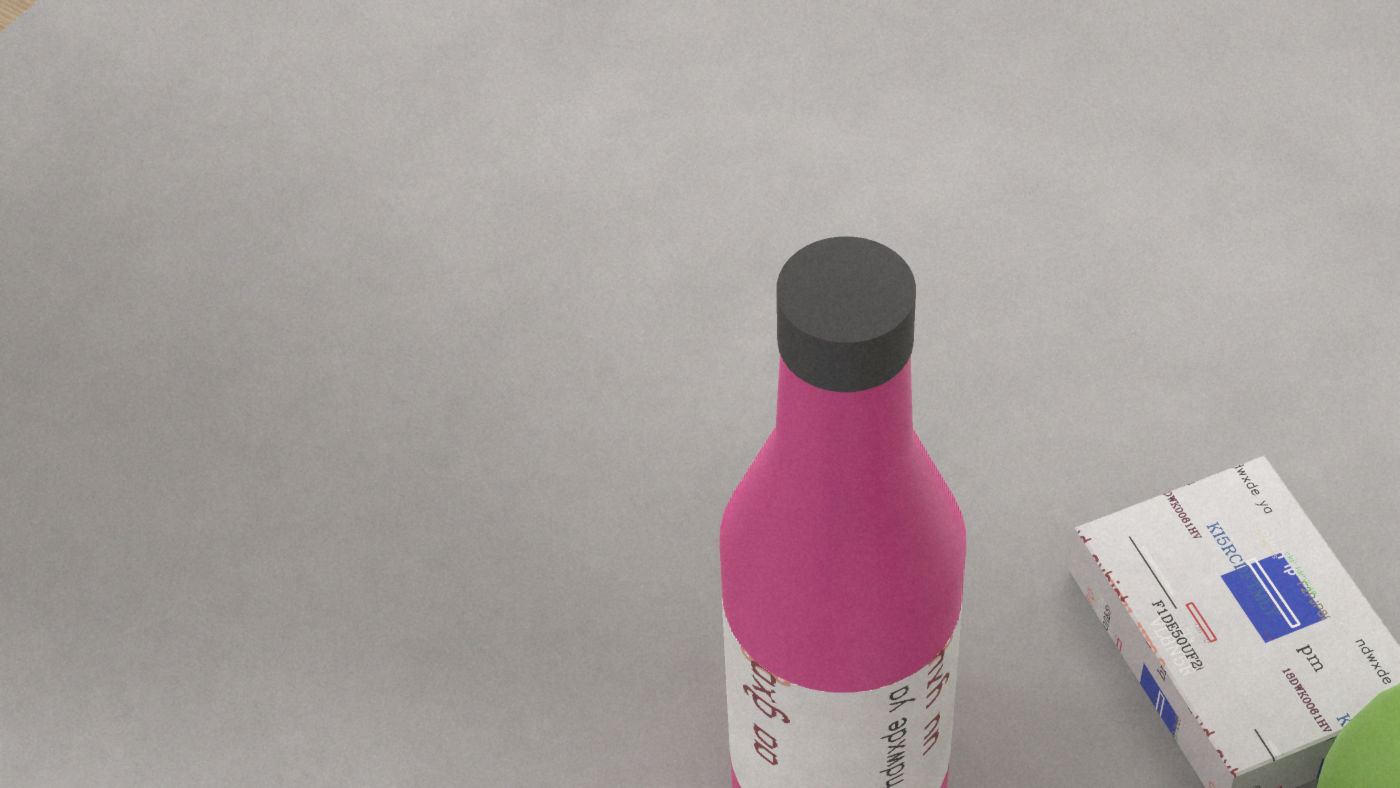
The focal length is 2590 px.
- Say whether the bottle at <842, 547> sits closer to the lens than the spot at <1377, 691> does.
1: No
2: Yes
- 2: Yes
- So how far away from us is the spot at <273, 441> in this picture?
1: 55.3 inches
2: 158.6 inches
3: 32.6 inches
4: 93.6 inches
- 3: 32.6 inches
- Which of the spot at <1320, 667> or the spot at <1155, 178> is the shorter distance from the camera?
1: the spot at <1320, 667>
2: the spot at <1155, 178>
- 1: the spot at <1320, 667>
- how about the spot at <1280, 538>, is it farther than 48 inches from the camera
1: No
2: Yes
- 1: No
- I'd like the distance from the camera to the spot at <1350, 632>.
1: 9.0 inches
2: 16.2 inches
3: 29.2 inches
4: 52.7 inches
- 3: 29.2 inches
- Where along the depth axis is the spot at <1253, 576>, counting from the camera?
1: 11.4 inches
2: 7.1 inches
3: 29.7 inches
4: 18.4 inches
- 3: 29.7 inches
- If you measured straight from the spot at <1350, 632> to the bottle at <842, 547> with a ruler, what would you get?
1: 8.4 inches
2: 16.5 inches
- 1: 8.4 inches
